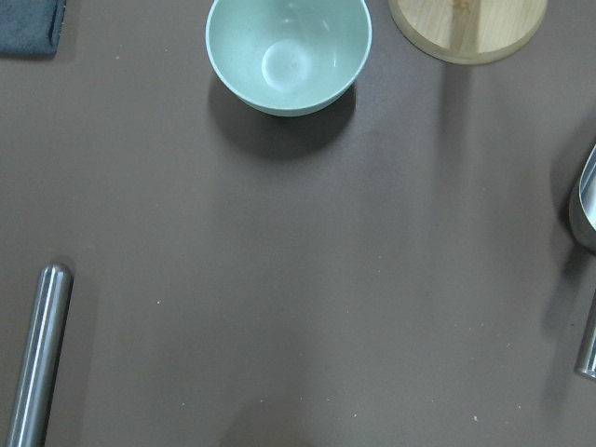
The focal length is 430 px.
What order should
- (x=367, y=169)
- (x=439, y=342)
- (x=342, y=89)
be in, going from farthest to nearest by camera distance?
(x=367, y=169) → (x=439, y=342) → (x=342, y=89)

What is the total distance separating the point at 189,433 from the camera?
1.158 feet

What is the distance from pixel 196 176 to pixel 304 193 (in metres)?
0.099

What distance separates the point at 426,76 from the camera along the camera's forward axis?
15.72 inches

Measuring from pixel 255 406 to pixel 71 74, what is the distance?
0.347 meters

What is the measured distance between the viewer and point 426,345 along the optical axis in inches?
14.15

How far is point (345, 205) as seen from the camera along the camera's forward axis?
38.1 centimetres

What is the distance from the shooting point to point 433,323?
0.362m

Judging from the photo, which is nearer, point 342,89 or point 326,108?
point 342,89

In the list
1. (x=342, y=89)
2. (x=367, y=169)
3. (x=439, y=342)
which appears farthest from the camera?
(x=367, y=169)

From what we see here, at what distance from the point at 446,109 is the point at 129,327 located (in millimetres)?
340

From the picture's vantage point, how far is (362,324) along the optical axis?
363 mm

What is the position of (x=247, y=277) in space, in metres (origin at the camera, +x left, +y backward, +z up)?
(0.045, -0.372, -0.048)

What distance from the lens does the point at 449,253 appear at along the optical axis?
1.219ft

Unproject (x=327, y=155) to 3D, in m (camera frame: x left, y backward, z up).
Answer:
(-0.025, -0.389, 0.060)

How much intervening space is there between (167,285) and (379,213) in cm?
19.5

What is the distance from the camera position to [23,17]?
40.7cm

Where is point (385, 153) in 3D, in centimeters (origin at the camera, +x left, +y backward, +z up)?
(-7.7, -38.8, 6.2)

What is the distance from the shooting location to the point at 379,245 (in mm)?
374

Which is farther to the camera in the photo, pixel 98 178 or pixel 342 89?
pixel 98 178

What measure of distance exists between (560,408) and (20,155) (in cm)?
51.8

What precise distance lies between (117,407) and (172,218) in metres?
0.164

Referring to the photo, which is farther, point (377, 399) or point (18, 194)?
point (18, 194)
